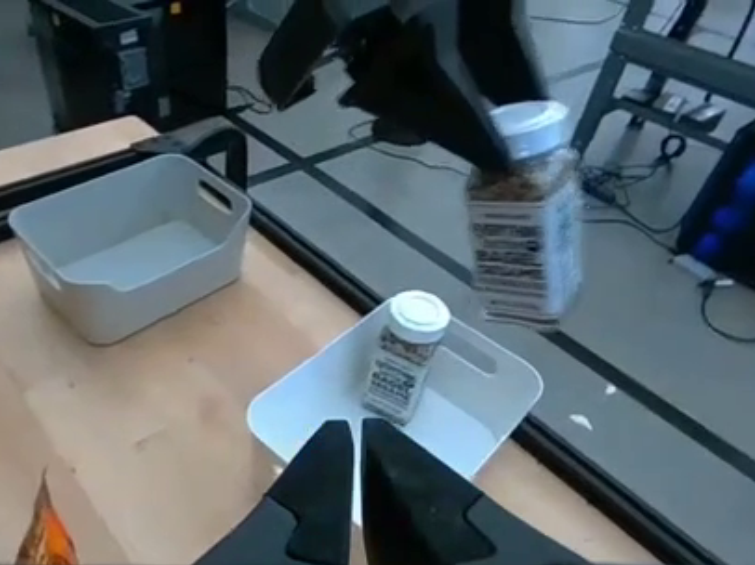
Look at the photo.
### Find the left/right offset of the white-capped jar near column 527, row 205 relative to the tips of the gripper. Give it in millimetres. Roughly is fine. Leave out the unit. Positive means right.
94

### As viewed from the wrist camera, by how much is the white-capped jar near column 527, row 205 above or below the gripper's line? Give it in millimetres. Roughly is fine. Leave out the unit. Use signs: + is down.
-17

### Tell me whether the jaws would still fall short of the white-capped jar near column 527, row 205 once pushed 130 millimetres along their axis. (Y/N)
Y

